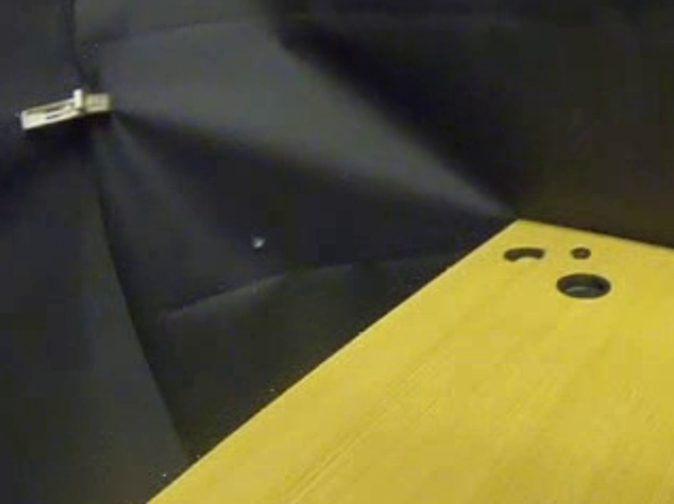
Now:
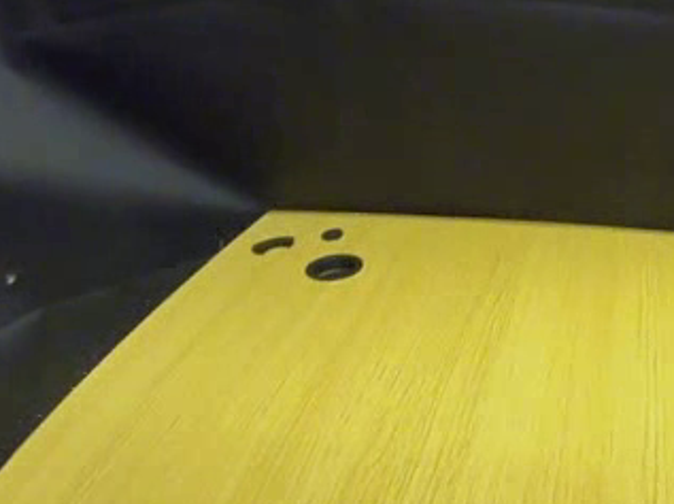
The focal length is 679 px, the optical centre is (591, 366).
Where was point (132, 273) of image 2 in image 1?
[378, 257]
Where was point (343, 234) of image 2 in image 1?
[591, 255]
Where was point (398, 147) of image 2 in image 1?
[660, 181]
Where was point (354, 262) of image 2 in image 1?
[601, 284]
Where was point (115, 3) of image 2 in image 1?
[394, 2]
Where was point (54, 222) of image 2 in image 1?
[307, 198]
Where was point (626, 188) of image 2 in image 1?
out of view
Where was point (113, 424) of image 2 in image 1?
[359, 400]
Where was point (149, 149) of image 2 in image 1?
[414, 145]
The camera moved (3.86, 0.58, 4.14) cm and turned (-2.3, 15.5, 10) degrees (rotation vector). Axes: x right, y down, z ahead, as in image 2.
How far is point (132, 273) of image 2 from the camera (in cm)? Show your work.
Same point in image 1: (378, 257)
Lens distortion: too large to triangulate
Depth by eye ~ 64.5 cm
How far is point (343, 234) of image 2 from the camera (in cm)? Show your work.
Same point in image 1: (591, 255)
Lens distortion: too large to triangulate
Depth by eye ~ 67.7 cm
